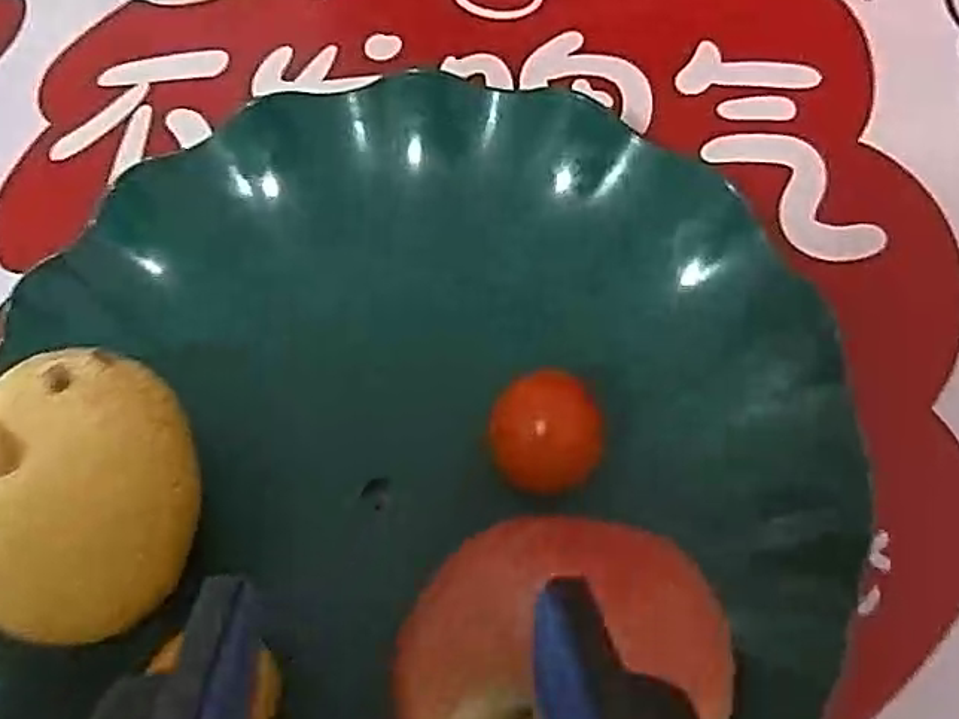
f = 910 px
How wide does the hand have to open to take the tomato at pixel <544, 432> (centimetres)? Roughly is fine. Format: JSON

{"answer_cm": 3}

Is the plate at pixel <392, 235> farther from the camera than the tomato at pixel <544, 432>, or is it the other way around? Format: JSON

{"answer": "plate"}

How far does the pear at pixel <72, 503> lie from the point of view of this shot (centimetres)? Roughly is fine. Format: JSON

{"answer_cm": 19}

